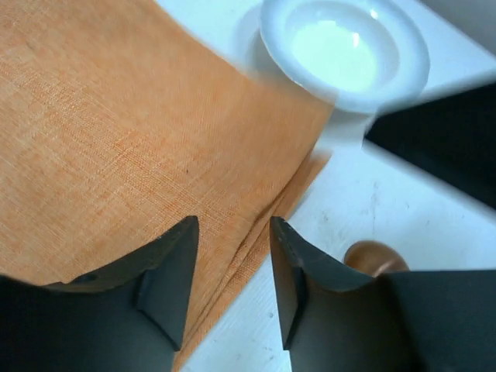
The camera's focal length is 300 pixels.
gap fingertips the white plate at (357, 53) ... 29.0 centimetres.
